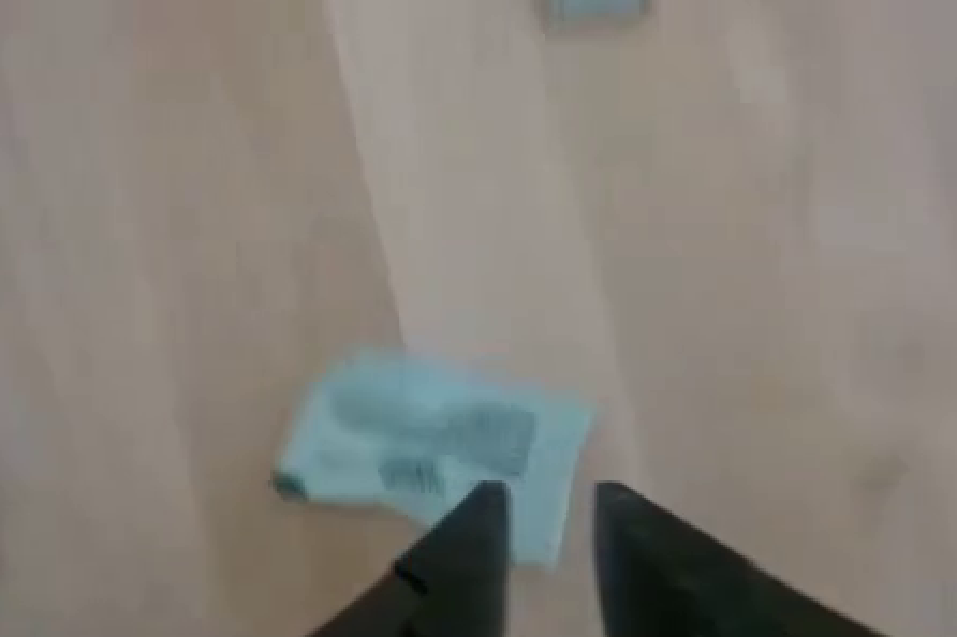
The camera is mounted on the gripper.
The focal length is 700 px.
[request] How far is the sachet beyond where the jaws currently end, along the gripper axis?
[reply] 3.2 centimeters
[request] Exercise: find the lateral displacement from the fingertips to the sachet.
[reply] Left: 2.1 centimeters
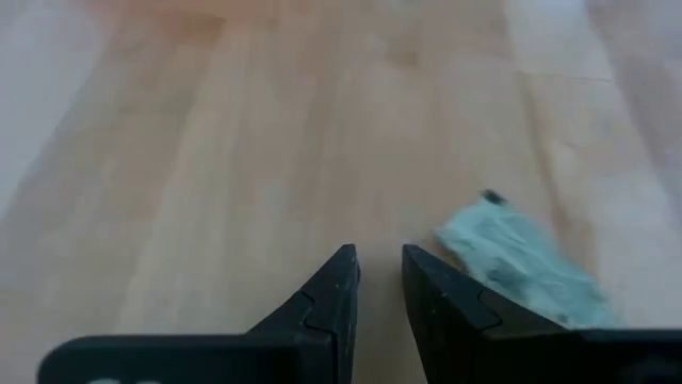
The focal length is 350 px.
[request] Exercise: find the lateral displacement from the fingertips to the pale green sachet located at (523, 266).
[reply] Right: 5.1 centimeters
